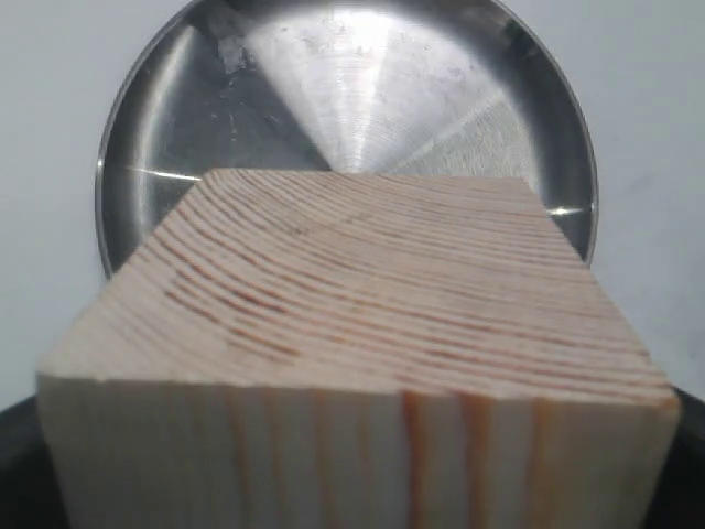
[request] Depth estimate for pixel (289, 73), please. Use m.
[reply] 0.30 meters
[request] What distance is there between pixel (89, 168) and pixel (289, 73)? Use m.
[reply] 0.12 meters
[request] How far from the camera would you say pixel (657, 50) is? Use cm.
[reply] 31 centimeters
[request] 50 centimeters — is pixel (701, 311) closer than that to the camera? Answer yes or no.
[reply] yes
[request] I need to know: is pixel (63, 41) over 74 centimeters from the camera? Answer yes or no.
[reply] no
